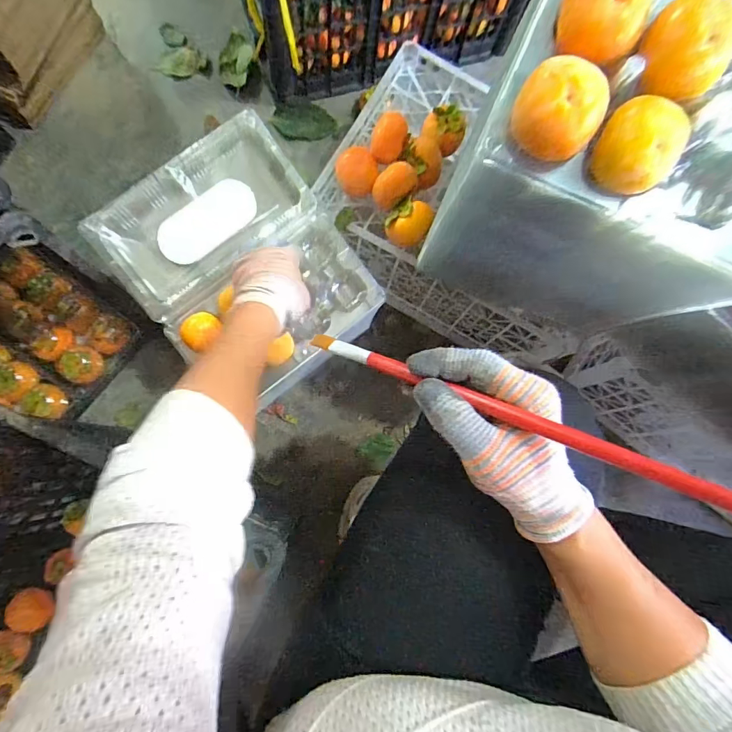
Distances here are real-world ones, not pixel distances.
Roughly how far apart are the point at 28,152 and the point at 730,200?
101.6cm

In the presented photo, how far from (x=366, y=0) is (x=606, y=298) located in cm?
63.3

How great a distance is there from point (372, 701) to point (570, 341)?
0.530 meters

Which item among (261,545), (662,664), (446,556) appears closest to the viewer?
(662,664)

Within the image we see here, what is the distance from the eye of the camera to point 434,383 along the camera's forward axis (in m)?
0.269

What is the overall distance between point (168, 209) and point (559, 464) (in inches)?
21.87

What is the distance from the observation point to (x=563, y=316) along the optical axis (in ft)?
1.951

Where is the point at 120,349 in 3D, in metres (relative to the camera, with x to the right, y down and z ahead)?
(-0.399, -0.021, 0.690)

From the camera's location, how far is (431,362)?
0.276m

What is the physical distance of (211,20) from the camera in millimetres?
905

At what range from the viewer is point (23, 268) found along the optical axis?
703mm

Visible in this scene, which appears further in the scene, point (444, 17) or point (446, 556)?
point (444, 17)

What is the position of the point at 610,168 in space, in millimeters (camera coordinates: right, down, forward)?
(164, -130, 308)

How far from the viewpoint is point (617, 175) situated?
0.308 metres

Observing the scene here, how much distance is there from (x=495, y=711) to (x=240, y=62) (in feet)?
3.513

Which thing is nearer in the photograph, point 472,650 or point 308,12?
point 472,650

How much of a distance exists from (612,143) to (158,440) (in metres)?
0.357

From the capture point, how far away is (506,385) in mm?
257

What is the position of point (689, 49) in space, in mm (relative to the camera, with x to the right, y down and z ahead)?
(205, -198, 300)

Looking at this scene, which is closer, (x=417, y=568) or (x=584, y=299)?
(x=417, y=568)

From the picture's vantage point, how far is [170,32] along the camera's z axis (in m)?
0.891

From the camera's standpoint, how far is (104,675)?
164 millimetres

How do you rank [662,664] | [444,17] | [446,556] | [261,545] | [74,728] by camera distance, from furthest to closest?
[444,17] → [446,556] → [261,545] → [662,664] → [74,728]
